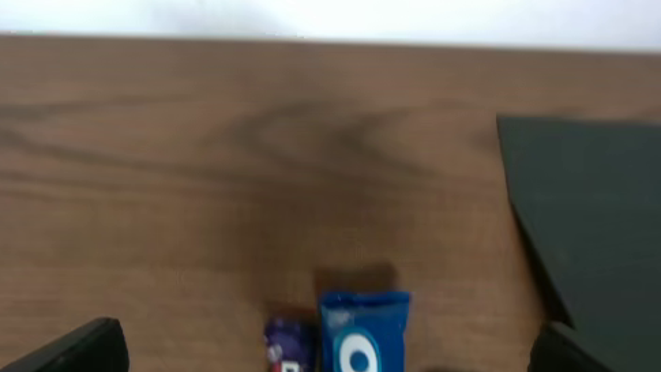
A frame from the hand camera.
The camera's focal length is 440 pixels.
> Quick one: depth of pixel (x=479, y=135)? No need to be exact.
About 36 cm.
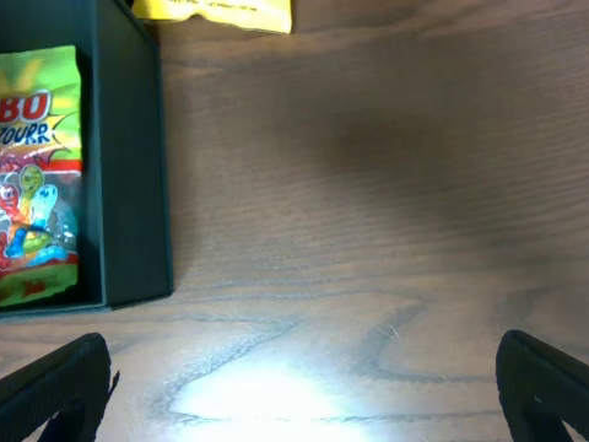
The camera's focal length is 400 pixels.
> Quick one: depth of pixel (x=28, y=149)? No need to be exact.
About 27 cm.
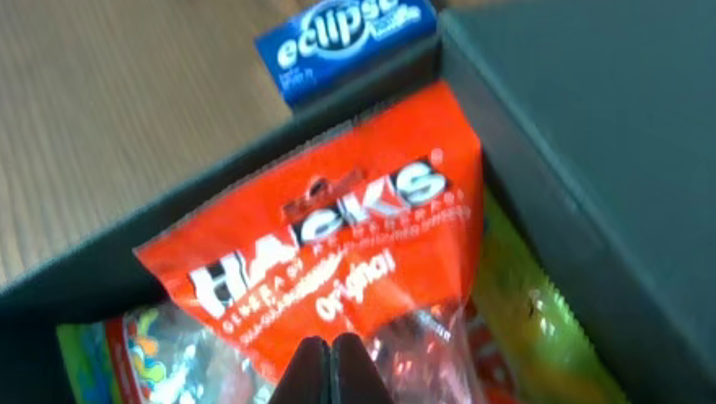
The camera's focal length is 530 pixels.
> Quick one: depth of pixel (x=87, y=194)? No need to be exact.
About 25 cm.
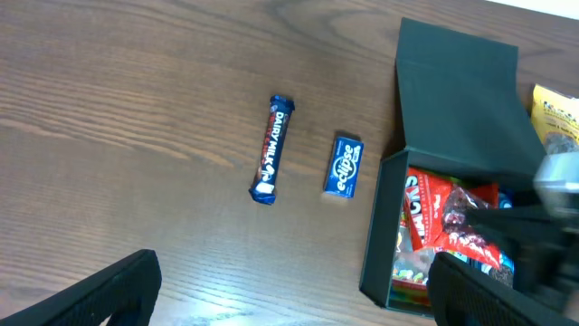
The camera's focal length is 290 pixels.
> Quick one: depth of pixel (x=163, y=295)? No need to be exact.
About 37 cm.
